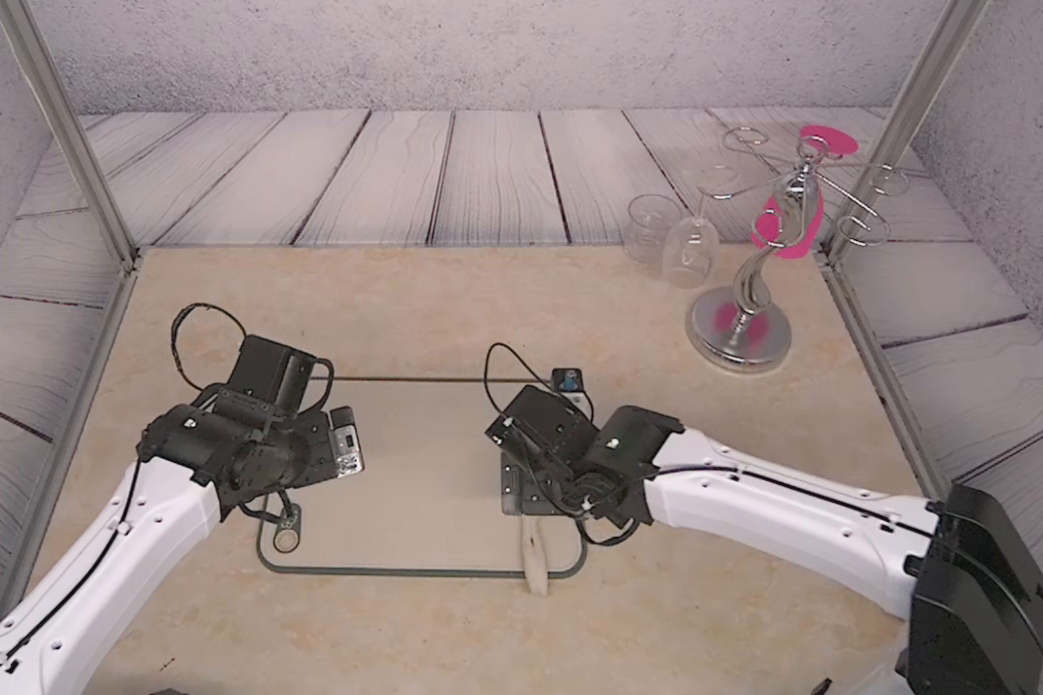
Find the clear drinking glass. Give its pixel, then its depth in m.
(647, 215), 1.219 m
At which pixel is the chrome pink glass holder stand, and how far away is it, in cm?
(728, 330), 111.8 cm
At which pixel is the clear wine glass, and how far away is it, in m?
(689, 247), 1.037 m
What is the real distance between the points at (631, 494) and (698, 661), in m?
0.386
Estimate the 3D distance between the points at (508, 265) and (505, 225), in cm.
7.3
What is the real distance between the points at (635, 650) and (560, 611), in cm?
8.9
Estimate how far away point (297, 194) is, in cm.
119.7
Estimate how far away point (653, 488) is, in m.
0.551
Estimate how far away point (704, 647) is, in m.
0.834
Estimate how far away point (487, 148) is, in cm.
113.1
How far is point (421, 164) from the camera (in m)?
1.149
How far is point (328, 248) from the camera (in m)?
1.267
